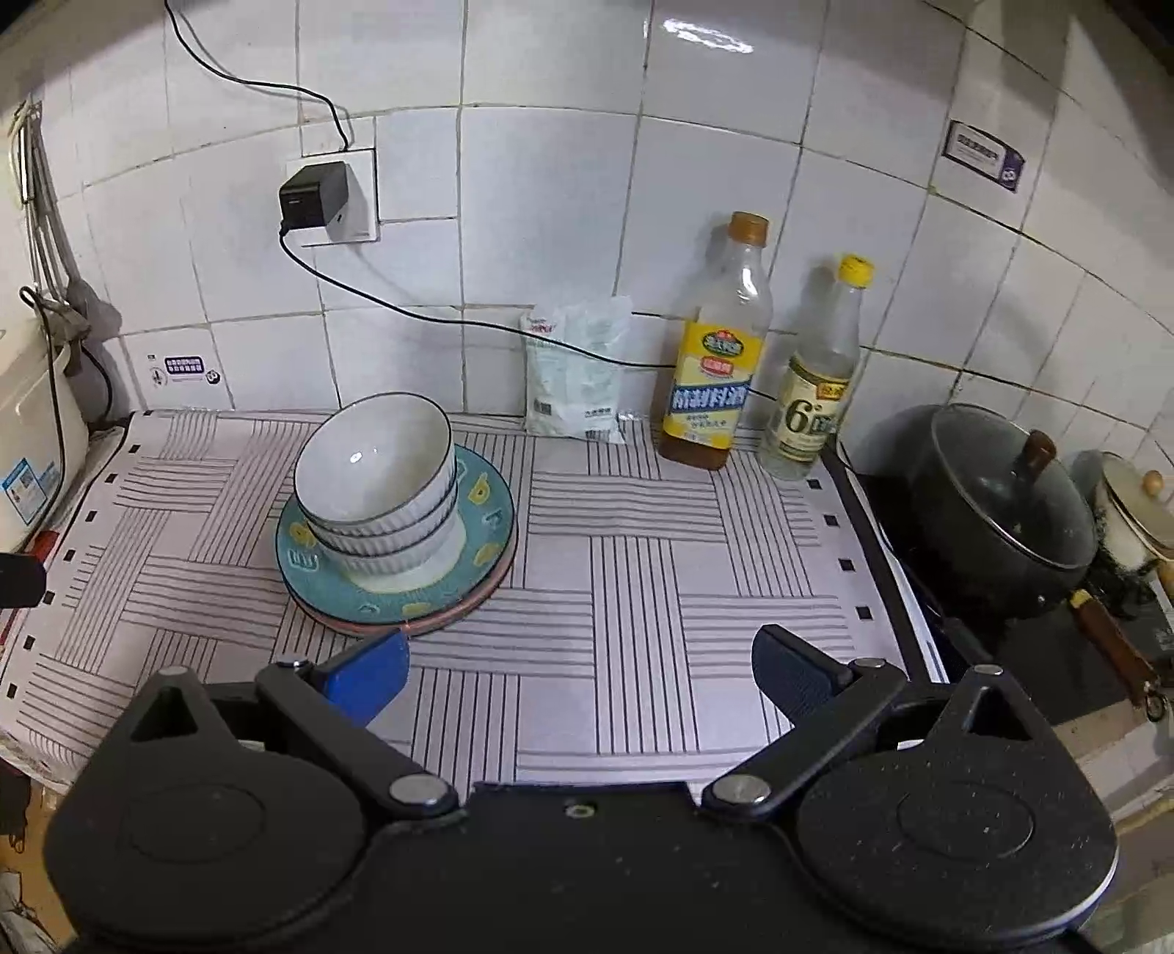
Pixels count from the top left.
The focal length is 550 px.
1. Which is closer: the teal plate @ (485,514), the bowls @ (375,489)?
the bowls
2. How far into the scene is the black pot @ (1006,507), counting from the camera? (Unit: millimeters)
461 millimeters
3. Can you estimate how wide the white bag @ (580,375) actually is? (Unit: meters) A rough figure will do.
0.10 meters
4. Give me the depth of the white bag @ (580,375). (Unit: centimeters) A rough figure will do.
51 centimeters
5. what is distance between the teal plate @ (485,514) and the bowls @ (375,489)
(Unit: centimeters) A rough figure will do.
10 centimeters
